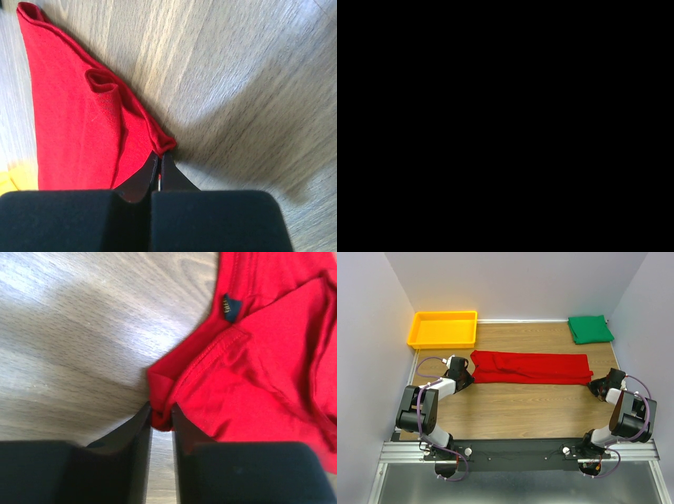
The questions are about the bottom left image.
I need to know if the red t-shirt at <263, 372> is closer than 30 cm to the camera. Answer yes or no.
yes
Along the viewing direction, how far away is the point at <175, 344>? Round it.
It's roughly 15 cm from the lens.
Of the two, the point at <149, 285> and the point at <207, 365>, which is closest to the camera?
I'd say the point at <149, 285>.
